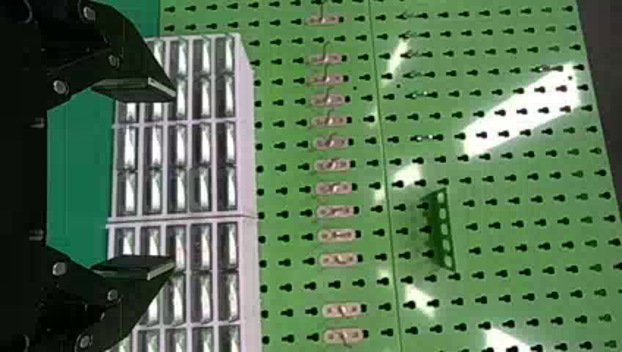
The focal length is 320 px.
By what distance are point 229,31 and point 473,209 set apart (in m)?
0.677

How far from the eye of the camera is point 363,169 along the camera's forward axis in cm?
68.5

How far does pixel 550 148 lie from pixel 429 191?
293 mm

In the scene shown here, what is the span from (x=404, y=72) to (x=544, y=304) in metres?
0.573

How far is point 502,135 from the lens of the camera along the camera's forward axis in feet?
2.344

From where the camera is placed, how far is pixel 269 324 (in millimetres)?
634

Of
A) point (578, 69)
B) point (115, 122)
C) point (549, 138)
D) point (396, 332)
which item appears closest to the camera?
point (115, 122)

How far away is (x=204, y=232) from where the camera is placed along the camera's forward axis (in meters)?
0.506

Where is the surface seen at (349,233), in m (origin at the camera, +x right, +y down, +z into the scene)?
(0.078, 0.115, 0.662)

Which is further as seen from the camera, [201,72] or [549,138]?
[549,138]

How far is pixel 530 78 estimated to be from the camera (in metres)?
0.719

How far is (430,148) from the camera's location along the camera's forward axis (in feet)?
2.273

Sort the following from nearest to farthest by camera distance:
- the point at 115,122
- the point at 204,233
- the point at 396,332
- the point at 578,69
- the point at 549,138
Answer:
the point at 204,233
the point at 115,122
the point at 396,332
the point at 549,138
the point at 578,69

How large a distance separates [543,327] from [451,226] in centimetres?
29.8

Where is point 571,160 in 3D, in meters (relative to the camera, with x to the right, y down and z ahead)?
(0.569, -0.041, 0.689)

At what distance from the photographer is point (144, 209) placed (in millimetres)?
520

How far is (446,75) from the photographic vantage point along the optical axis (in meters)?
0.719

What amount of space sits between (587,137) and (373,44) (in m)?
0.521

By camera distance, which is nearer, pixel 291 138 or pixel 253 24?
pixel 291 138

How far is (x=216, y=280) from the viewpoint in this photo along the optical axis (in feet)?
1.639

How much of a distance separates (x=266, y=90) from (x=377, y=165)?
0.301 meters

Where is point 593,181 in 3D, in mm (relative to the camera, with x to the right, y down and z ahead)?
(612, 5, 682)

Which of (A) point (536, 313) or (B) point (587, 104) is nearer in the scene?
(A) point (536, 313)
